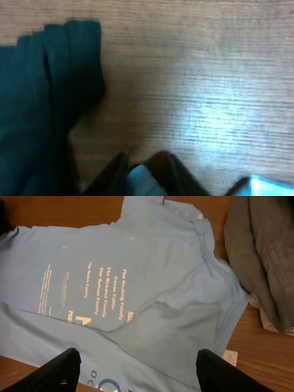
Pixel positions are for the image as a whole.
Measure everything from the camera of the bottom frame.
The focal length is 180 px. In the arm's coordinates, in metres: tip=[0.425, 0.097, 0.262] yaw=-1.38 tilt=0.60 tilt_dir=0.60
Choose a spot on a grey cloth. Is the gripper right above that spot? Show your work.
Grey cloth: pixel (275, 255)
Where the gripper would land: (173, 325)
Gap right in the picture ≈ 0.146 m
Gap up in the picture ≈ 0.102 m
Picture right, in the arm's axes = (cos(yaw), sin(yaw)) = (cos(-1.38), sin(-1.38)) = (0.190, -0.982)
Picture up, in the arm's axes = (-sin(yaw), cos(yaw)) = (0.982, 0.190)
Move = gap right × picture right + gap up × picture up = 0.146 × (0.190, -0.982) + 0.102 × (0.982, 0.190) = (0.128, -0.124) m
New position = tip + move = (0.425, 0.097) + (0.128, -0.124) = (0.553, -0.027) m
Length of the move = √(0.128² + (-0.124)²) = 0.178 m
Lined up (within 0.02 m)? 0.178 ≥ 0.02, so no
